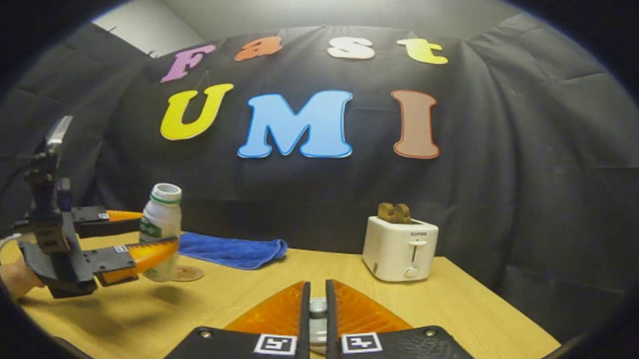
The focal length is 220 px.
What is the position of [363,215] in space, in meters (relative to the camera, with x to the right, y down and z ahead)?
(0.134, 0.118, 0.640)

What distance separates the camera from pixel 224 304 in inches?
10.40

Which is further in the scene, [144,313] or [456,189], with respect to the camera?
[456,189]

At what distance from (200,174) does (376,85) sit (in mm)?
725

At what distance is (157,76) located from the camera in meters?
0.719

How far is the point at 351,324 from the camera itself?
0.077 metres

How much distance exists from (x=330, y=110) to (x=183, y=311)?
71.0 centimetres

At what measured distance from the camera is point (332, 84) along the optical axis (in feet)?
2.284

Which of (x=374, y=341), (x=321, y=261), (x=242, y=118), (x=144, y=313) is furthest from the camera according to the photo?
(x=242, y=118)

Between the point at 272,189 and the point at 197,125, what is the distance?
0.450 meters

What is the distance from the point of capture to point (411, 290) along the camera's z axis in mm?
364

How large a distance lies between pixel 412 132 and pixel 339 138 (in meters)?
0.244

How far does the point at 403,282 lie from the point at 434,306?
0.407 feet

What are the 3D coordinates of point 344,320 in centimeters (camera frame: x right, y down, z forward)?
(1.4, 7.4, 8.1)

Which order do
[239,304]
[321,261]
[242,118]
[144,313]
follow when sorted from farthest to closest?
[242,118] > [321,261] > [239,304] > [144,313]

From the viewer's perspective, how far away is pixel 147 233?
204 millimetres

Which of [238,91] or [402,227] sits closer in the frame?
[402,227]

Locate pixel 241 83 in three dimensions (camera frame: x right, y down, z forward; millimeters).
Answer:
(-291, -451, 742)

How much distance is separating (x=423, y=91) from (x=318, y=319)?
2.720ft

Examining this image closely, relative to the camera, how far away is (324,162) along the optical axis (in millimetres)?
668

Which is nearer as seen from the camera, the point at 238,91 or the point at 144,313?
the point at 144,313

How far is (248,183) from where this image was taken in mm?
687

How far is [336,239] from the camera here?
0.641 meters
